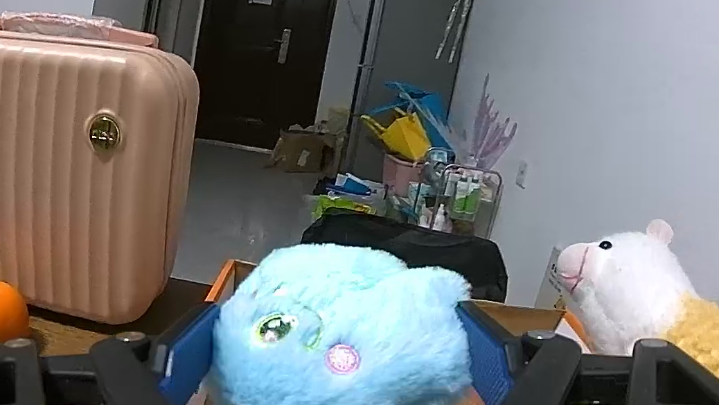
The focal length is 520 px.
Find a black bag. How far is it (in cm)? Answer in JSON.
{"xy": [419, 247], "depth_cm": 119.4}
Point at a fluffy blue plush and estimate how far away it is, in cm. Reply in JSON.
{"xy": [312, 301], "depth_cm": 14.0}
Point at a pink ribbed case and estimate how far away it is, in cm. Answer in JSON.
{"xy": [38, 160], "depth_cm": 35.6}
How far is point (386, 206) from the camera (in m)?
2.702
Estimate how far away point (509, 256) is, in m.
1.795
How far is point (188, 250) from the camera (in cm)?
245.8
